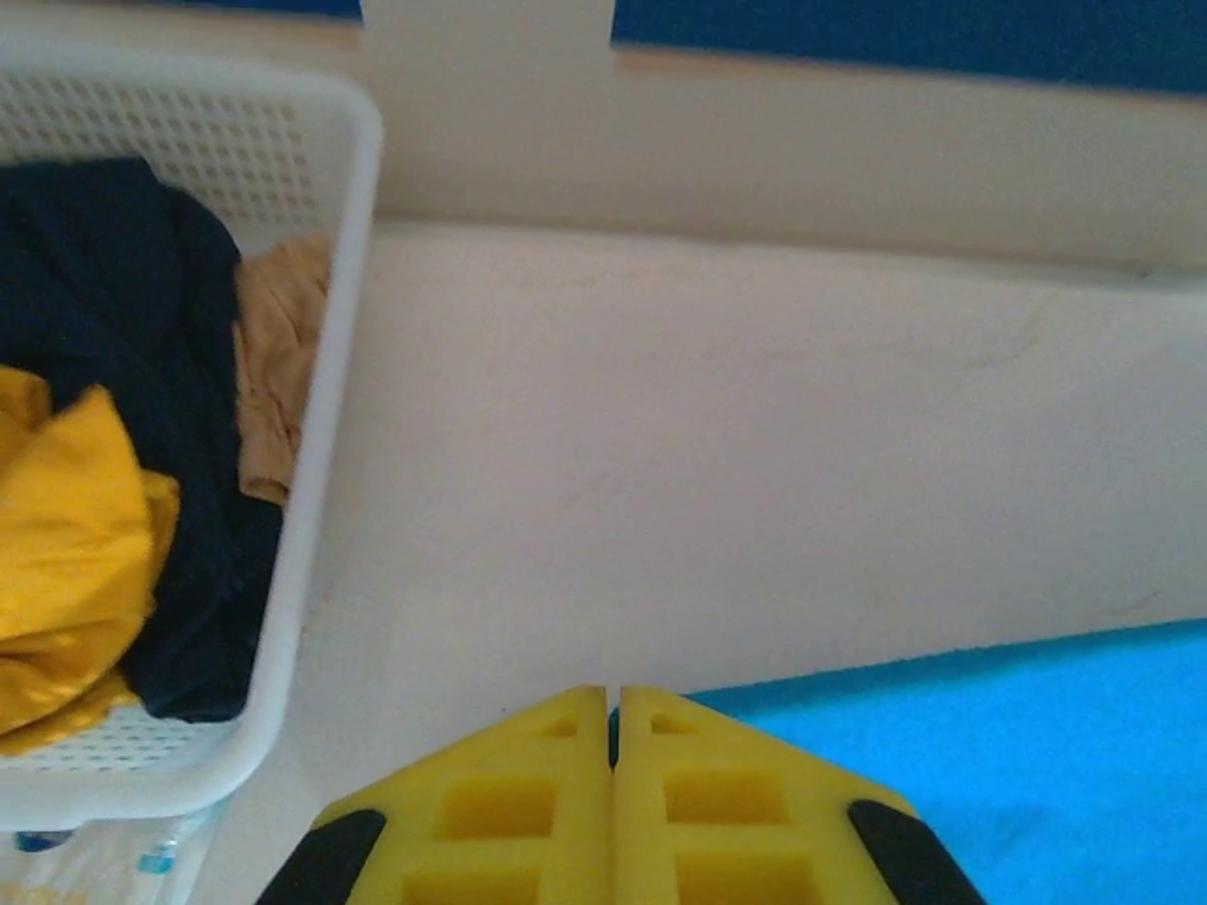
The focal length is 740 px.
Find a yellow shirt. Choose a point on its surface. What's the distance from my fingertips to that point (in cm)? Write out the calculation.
Where the fingertips would meet: at (616, 727), depth: about 9.4 cm
Yellow shirt: at (68, 545), depth: about 27.3 cm
Ahead = object depth - fingertip depth = 27.3 - 9.4 = 17.9 cm
Right of the fingertips: about -20.1 cm
Down from the fingertips: about 0.0 cm
Distance = sqrt(ahead^2 + right^2 + down^2) = sqrt(17.9^2 + (-20.1)^2 + 0.0^2) = 26.9 cm
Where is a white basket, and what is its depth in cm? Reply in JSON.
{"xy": [314, 493], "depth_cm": 30.3}
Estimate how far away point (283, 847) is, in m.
0.347
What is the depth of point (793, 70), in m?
0.390
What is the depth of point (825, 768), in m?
0.070
